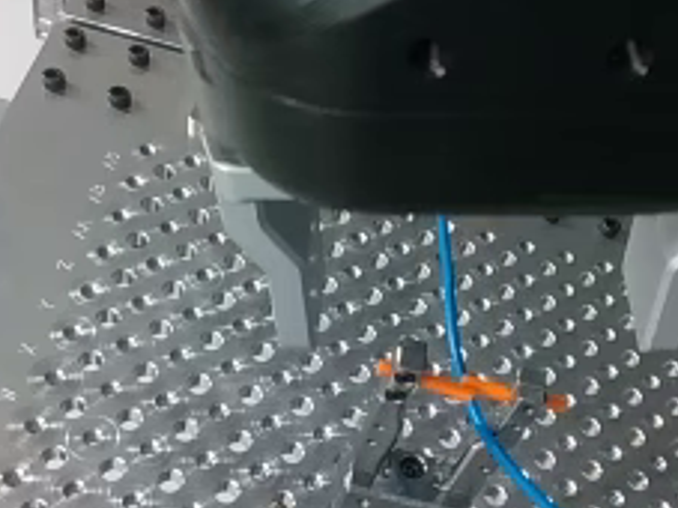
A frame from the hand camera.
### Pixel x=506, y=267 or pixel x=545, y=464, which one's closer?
Pixel x=545, y=464.

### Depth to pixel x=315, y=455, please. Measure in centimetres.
34.0 cm.

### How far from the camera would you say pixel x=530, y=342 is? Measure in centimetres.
39.2 cm.

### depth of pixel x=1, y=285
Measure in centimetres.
36.1 cm.

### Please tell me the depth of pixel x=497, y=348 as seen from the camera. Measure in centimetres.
38.6 cm.

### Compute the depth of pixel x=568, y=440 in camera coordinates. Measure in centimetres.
36.8 cm.

